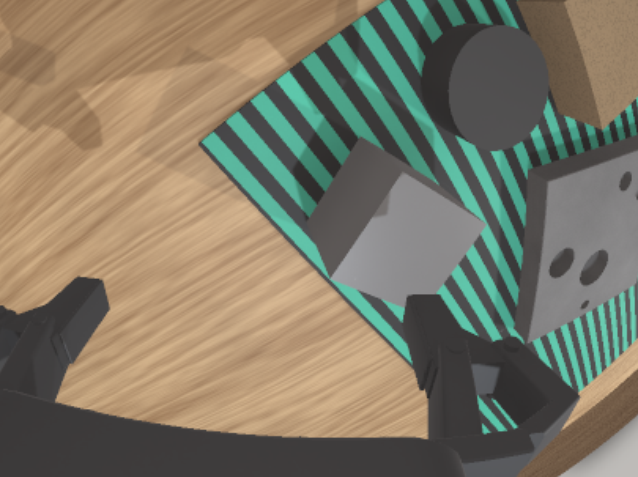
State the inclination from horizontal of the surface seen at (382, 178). 90 degrees
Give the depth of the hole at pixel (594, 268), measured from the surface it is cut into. 0.010 metres
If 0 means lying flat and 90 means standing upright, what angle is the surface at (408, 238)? 0 degrees
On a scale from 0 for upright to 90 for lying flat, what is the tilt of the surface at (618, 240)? 90 degrees
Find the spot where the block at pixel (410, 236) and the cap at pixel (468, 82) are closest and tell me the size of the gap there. 0.023 metres
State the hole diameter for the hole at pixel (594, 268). 0.028 metres
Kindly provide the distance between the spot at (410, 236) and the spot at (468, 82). 0.064 metres
